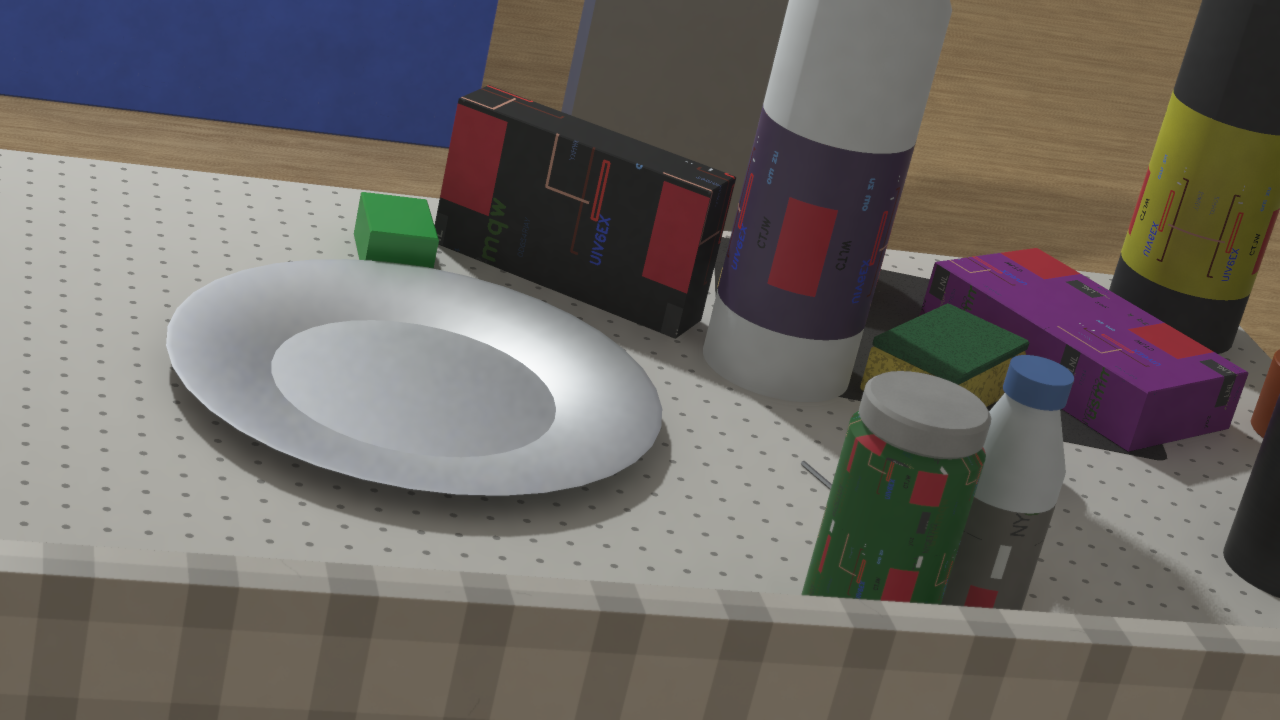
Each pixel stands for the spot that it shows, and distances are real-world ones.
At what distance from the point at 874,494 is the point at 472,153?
0.48 meters

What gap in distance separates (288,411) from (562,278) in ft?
0.87

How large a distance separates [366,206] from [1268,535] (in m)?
0.55

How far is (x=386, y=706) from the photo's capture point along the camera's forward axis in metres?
0.86

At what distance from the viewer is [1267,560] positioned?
4.275 feet

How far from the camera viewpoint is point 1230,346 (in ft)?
5.28

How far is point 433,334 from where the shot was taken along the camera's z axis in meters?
1.37

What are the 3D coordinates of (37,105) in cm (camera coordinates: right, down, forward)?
(-84.4, -35.7, 342.2)

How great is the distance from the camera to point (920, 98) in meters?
1.34

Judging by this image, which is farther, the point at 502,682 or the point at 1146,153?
the point at 1146,153

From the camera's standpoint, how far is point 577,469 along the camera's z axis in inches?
48.82

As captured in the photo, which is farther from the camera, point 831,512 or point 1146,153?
point 1146,153

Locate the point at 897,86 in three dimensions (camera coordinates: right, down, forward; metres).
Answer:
(0.139, -0.148, 1.319)

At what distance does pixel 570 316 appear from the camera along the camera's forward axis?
4.600ft

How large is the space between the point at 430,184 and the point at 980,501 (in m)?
2.40

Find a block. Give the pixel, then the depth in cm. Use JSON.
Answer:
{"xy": [395, 230], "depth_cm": 142.3}

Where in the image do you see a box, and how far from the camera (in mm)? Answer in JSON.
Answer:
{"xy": [582, 210], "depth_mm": 1440}

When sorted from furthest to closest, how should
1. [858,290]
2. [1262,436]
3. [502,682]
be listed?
[1262,436]
[858,290]
[502,682]

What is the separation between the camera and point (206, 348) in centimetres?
127.5
